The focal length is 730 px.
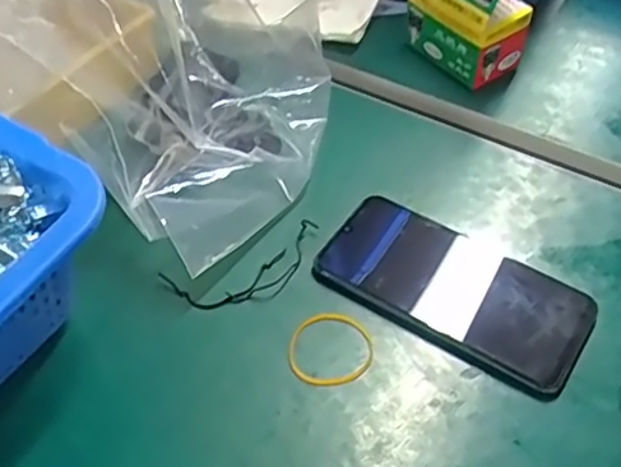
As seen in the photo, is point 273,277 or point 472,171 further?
point 472,171

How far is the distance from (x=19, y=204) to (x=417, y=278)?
215 mm

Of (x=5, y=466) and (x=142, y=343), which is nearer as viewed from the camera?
(x=5, y=466)

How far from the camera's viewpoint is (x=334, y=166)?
49.0cm

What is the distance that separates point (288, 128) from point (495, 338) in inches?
8.02

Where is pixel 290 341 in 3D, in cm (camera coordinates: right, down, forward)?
(-1.1, 6.0, 40.8)

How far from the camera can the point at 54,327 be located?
1.286 feet

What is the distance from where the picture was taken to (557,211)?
1.535ft

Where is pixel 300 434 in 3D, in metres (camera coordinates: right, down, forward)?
(-0.005, 0.103, 0.375)

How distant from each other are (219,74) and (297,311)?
0.650 feet

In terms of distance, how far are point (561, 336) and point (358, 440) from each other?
12.5 centimetres

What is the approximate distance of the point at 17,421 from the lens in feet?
1.239

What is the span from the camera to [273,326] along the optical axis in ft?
1.359

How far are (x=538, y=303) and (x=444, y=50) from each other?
225 millimetres

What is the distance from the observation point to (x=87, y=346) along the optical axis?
0.410 m

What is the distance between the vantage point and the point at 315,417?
0.382 meters

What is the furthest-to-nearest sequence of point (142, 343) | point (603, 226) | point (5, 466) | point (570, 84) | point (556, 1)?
point (556, 1) → point (570, 84) → point (603, 226) → point (142, 343) → point (5, 466)

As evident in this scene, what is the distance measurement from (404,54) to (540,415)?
0.316m

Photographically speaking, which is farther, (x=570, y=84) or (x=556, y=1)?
(x=556, y=1)

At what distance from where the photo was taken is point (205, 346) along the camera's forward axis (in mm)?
406

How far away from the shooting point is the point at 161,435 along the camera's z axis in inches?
14.73

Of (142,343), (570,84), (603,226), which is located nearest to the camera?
(142,343)

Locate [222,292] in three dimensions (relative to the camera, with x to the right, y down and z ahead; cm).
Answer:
(-5.1, 3.5, 42.6)
